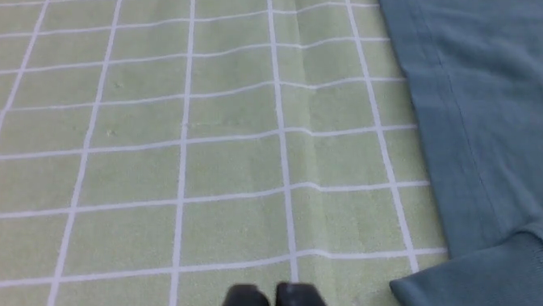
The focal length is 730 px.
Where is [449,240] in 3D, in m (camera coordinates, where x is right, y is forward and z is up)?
(0.072, 0.298, -0.035)

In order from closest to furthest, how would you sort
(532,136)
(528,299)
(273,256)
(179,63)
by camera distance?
(528,299) < (273,256) < (532,136) < (179,63)

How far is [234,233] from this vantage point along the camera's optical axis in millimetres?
311

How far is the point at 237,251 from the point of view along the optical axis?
30.4cm

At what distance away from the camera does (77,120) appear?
1.249ft

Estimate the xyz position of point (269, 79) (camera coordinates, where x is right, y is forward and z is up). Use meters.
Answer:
(-0.001, 0.397, 0.040)

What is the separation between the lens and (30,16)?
473mm

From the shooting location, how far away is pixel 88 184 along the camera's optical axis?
0.34 meters

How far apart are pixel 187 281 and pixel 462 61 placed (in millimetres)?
197

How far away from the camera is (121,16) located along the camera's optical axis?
1.525 ft

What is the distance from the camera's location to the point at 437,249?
297mm

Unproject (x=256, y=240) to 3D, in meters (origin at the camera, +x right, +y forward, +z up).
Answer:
(-0.006, 0.307, -0.037)

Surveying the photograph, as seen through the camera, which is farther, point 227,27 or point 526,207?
point 227,27

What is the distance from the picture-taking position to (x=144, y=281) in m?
0.29

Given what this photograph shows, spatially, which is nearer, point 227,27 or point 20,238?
point 20,238

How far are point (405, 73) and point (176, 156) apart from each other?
0.13 metres

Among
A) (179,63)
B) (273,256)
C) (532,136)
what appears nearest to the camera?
(273,256)

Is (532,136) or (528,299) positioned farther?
(532,136)

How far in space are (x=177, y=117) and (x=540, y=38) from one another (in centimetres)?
20.5

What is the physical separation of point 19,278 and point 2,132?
10.6 centimetres

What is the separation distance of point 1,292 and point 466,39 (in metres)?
0.28

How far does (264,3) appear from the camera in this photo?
464 mm

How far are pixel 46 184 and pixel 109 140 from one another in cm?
3.9
